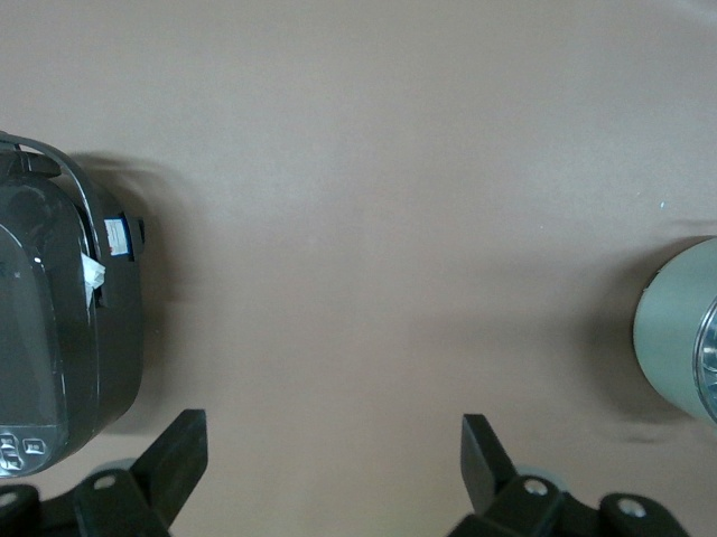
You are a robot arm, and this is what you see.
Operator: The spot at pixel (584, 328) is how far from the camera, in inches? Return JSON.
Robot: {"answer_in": 23.9}
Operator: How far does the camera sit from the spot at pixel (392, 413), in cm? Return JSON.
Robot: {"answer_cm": 63.8}
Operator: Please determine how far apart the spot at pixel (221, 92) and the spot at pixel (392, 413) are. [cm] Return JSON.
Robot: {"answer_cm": 51.3}
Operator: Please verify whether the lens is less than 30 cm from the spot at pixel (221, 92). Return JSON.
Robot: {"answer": false}
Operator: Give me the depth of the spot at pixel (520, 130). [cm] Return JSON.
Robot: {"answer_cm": 57.5}
